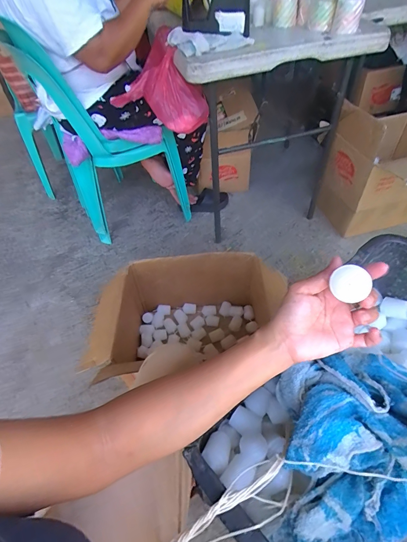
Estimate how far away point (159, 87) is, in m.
0.858
